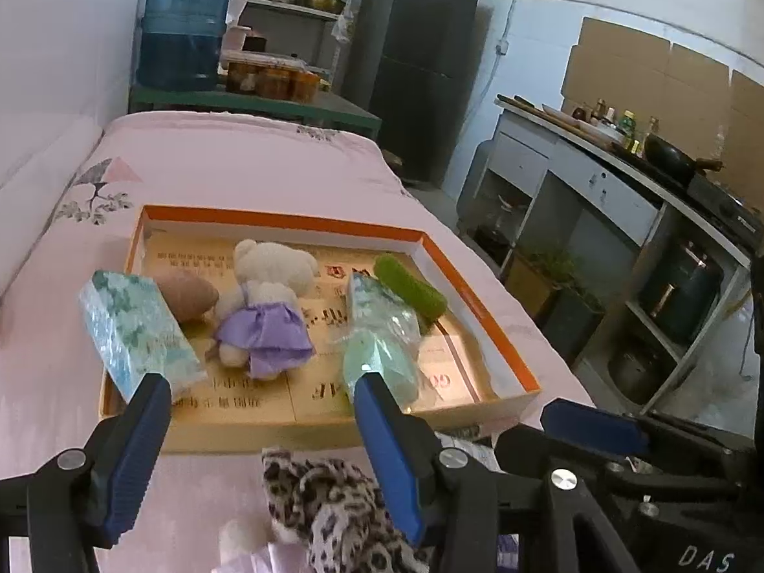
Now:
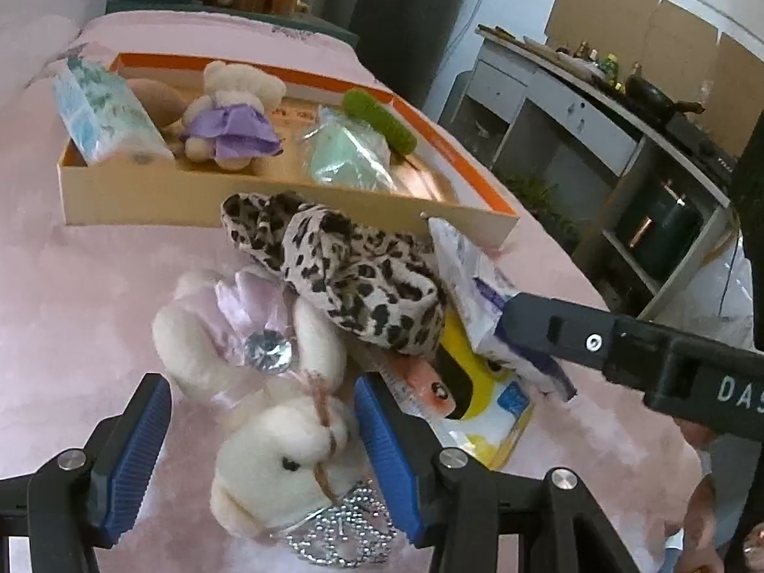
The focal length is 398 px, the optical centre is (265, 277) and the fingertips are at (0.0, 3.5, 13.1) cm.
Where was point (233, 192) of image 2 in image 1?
[272, 453]
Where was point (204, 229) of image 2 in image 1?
[243, 457]
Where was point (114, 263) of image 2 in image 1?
[162, 503]
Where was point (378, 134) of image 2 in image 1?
[408, 309]
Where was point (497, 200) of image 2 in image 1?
[524, 372]
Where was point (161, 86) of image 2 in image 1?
[191, 277]
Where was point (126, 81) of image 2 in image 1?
[155, 280]
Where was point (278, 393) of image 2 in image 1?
out of view
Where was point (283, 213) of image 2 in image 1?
[315, 489]
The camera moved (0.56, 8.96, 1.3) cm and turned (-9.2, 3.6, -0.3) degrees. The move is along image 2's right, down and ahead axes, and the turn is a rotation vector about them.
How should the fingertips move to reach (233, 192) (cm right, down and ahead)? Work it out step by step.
In image 1: (272, 453)
Lens distortion: small
Corrected for the turn = (272, 453) rotated by (9.2, -3.6, 0.3) degrees = (247, 381)
Shift in y = 381 - 192 = 189 px
Pixels from centre = 381 - 277 = 104 px
Depth = (focal length × move down - pixels from centre × move ahead) / shift = (398 × 8.96 - 104 × 1.3) / 189 = (3566.08 - 135.2) / 189 = 3430.88 / 189 = 18.2 cm
Right of the camera = (x - centre x) × depth / focal length = (233 - 265) × 18.2 / 398 = -1.5 cm
Down from the camera = (y - centre y) × depth / focal length = (192 - 277) × 18.2 / 398 = -3.9 cm
From the fingertips = (right, down, depth) - fingertips = (-1.5, -3.9, 18.2) - (0.0, 3.5, 13.1) = (-1.5, -7.4, 5.1) cm
Between the fingers? no
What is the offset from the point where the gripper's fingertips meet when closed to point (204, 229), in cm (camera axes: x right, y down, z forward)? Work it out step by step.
In image 1: (243, 457)
Lens distortion: too large to triangulate
Depth by eye ≈ 20.1 cm
Right of the camera = (x - centre x) × depth / focal length = (204 - 265) × 20.1 / 398 = -3.1 cm
Down from the camera = (y - centre y) × depth / focal length = (229 - 277) × 20.1 / 398 = -2.4 cm
From the fingertips = (right, down, depth) - fingertips = (-3.1, -2.4, 20.1) - (0.0, 3.5, 13.1) = (-3.1, -5.9, 7.0) cm
Between the fingers? no
